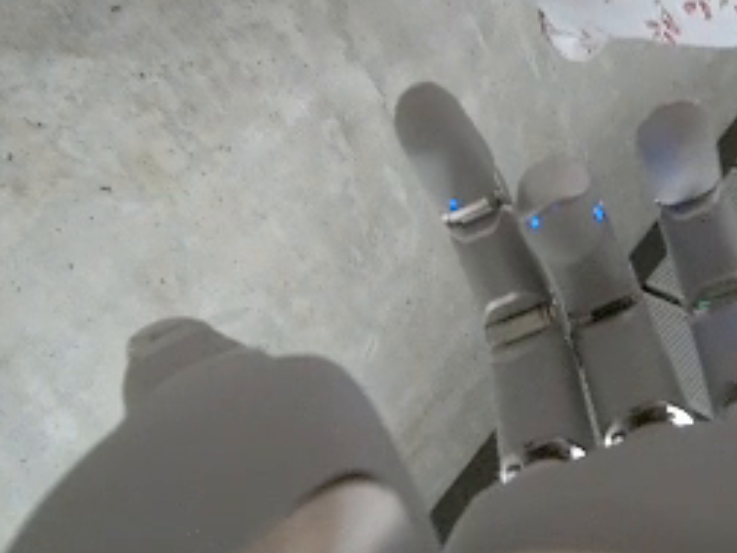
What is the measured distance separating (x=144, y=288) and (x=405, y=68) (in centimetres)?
46.0

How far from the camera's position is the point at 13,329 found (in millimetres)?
854

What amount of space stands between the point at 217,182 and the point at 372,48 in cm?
28.2

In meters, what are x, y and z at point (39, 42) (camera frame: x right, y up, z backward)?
(-0.334, 0.228, -0.778)

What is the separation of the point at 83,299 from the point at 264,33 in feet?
1.23

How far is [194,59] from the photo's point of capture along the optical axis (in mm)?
856

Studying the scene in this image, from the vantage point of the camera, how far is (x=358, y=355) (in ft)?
3.68

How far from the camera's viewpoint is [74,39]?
2.598 ft

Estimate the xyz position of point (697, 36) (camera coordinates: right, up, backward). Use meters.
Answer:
(0.372, 0.251, -0.672)

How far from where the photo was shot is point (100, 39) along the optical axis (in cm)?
80.4

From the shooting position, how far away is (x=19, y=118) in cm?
79.2

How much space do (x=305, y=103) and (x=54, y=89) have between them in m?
0.29

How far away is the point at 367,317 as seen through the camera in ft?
3.63

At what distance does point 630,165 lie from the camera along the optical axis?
1.35 metres

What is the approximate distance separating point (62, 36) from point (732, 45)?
728 mm

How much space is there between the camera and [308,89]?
37.01 inches

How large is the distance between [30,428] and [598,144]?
3.388 feet

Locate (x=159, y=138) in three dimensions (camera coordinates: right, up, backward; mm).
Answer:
(-242, 155, -866)
